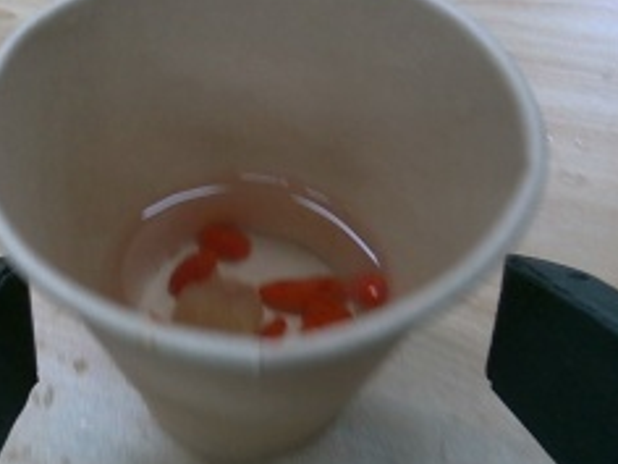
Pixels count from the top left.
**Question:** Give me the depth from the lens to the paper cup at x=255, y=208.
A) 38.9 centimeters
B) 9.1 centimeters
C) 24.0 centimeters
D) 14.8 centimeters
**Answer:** D) 14.8 centimeters

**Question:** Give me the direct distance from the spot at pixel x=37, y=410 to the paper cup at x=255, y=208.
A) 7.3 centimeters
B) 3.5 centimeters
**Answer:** A) 7.3 centimeters

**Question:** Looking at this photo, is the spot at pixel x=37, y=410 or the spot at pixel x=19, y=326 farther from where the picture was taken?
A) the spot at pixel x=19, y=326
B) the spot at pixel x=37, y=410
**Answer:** B) the spot at pixel x=37, y=410

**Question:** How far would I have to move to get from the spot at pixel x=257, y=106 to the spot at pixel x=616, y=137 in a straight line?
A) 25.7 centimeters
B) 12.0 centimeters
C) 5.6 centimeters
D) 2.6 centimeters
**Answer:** B) 12.0 centimeters

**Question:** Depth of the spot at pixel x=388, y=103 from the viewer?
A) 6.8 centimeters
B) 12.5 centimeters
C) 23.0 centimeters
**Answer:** B) 12.5 centimeters

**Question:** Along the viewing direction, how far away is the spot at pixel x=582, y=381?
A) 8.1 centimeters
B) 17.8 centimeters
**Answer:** A) 8.1 centimeters

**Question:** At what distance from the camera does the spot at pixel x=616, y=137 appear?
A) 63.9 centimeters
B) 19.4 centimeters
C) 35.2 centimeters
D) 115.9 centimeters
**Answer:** B) 19.4 centimeters

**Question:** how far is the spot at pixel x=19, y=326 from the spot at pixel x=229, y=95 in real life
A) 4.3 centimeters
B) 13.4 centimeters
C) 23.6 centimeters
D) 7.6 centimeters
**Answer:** D) 7.6 centimeters

